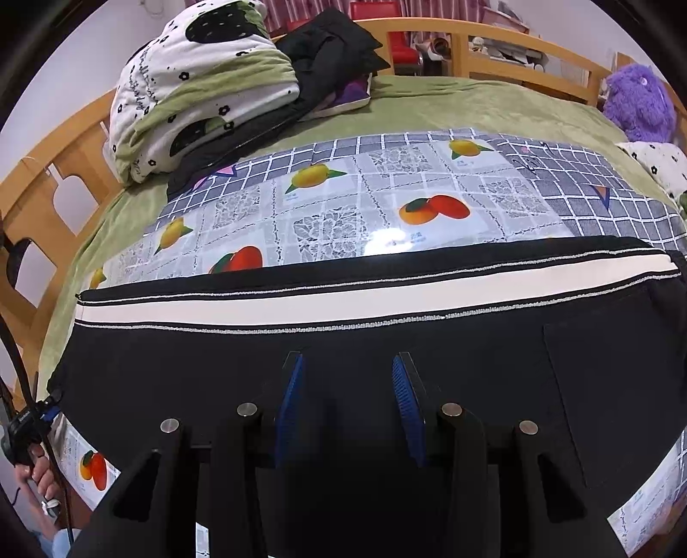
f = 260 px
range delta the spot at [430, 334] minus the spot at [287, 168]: -21 cm
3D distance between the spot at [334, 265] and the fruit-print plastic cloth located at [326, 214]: 9 cm
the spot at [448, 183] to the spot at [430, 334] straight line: 22 cm
